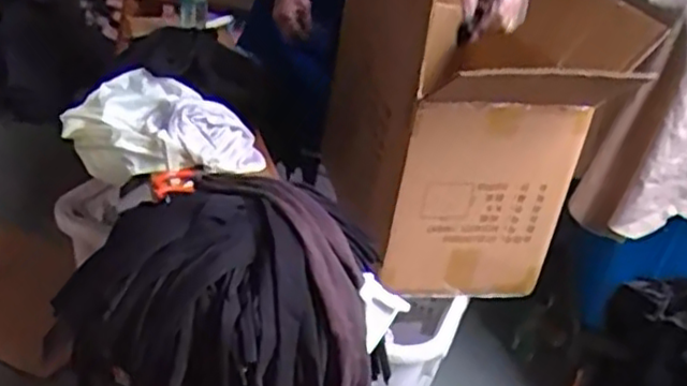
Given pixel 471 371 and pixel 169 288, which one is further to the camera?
pixel 471 371

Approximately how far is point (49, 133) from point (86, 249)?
119.3 centimetres

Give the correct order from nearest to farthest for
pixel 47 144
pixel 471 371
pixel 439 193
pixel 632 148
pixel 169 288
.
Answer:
pixel 169 288 < pixel 439 193 < pixel 632 148 < pixel 471 371 < pixel 47 144

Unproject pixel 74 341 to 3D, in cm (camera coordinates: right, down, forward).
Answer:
(-27.7, 15.3, 75.4)

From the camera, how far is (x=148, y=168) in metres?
1.000

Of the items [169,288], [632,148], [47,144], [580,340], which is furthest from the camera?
[47,144]

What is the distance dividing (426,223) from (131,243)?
1.369 feet

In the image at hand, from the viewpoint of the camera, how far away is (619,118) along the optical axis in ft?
3.770

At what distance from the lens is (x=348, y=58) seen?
127.1 centimetres

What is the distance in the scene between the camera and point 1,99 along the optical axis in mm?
2173

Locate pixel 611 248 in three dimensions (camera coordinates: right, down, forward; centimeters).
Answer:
(46.9, 9.7, 128.2)

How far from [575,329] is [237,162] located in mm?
801

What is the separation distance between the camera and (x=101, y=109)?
101.9 cm

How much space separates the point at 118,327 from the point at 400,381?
1.447ft

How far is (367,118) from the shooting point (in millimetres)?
1177

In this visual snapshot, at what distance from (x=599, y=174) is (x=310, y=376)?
70.4 cm

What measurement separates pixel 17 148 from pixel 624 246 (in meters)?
1.730

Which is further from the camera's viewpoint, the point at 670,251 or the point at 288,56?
the point at 288,56

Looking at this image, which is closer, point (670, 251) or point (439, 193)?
point (439, 193)

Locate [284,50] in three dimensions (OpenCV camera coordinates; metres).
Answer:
(-0.117, -0.284, 1.463)

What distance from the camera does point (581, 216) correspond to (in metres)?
1.289

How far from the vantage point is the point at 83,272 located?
77.2 centimetres

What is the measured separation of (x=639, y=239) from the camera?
1239 mm
